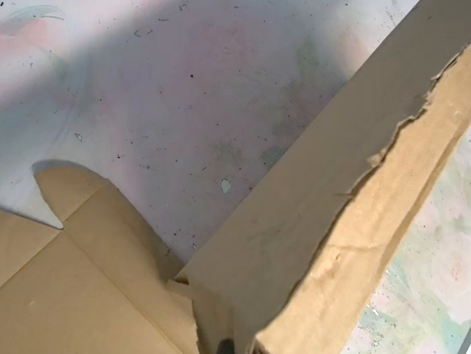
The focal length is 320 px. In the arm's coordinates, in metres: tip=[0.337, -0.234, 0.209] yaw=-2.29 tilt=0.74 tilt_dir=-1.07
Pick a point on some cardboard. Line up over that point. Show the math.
Cardboard: at (34, 326)
Where the gripper would land: (162, 281)
Gap right in the picture ~ -0.095 m
Gap up in the picture ~ -0.027 m
Picture right, in the arm's axes = (cos(yaw), sin(yaw)) = (cos(-2.29), sin(-2.29)) = (-0.659, -0.752)
Picture up, in the arm's axes = (-sin(yaw), cos(yaw)) = (0.752, -0.659)
Move = gap right * picture right + gap up * picture up = -0.095 * (-0.659, -0.752) + (-0.027) * (0.752, -0.659) = (0.042, 0.089) m
Goal = tip + move = (0.337, -0.234) + (0.042, 0.089) = (0.379, -0.145) m
Distance to move = sqrt(0.042**2 + 0.089**2) = 0.098 m
Lined up already (within 0.02 m)? 0.098 >= 0.02, so no
